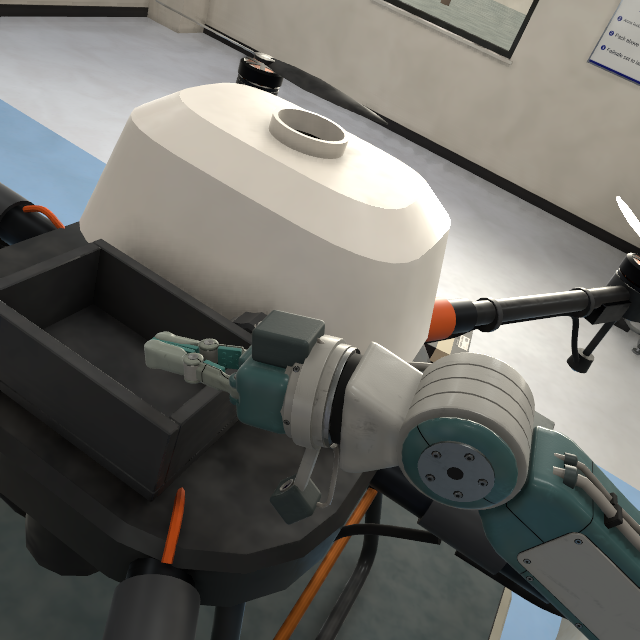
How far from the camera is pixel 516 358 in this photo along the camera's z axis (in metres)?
3.262

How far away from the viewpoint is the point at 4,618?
32.77 inches

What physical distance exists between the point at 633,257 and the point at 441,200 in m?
3.642

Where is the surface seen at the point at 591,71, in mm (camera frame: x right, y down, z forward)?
(2118, -1939, 4788)

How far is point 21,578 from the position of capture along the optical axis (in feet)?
2.885

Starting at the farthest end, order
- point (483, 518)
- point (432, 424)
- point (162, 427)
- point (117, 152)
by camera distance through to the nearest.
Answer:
point (117, 152) > point (162, 427) > point (483, 518) > point (432, 424)

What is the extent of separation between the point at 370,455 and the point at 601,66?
528.5 centimetres

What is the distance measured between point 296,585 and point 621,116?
4936mm

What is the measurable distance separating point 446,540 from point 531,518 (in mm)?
285

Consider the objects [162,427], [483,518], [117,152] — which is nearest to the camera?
[483,518]

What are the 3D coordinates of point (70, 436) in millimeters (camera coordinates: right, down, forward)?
(-197, 92, 485)

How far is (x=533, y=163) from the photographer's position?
525.2 centimetres

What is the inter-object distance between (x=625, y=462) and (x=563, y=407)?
1.199 feet

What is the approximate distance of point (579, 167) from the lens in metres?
5.096

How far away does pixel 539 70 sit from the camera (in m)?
4.954

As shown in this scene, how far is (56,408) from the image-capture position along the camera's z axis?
47.8 cm

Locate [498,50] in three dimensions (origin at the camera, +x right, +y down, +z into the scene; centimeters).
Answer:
(147.7, -223.1, 507.9)

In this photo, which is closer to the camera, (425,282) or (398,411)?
(398,411)

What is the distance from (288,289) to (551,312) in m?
0.646

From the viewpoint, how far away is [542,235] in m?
4.858

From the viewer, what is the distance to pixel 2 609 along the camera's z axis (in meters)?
0.840

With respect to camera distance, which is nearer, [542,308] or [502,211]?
[542,308]

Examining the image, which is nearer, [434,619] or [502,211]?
[434,619]
